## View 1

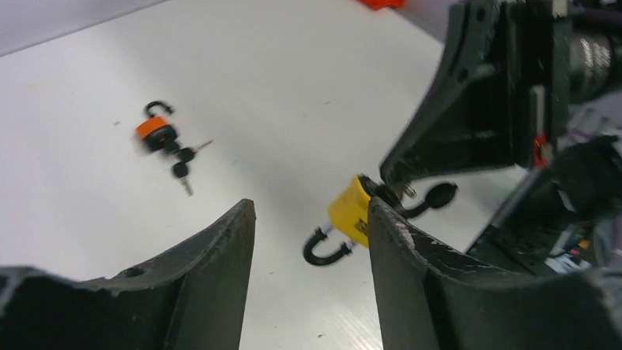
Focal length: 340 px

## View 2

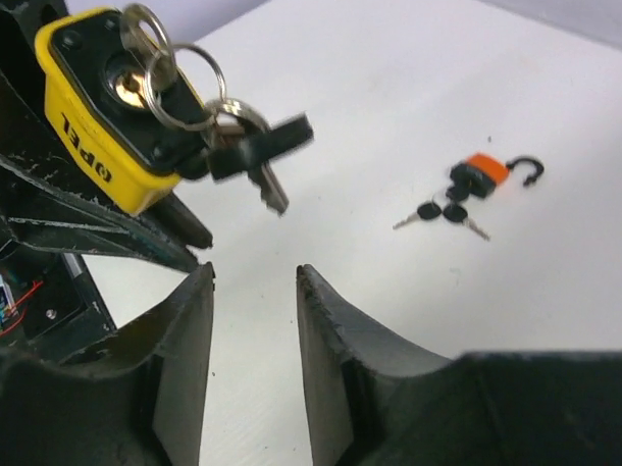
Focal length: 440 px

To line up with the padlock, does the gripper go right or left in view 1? left
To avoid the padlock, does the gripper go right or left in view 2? right
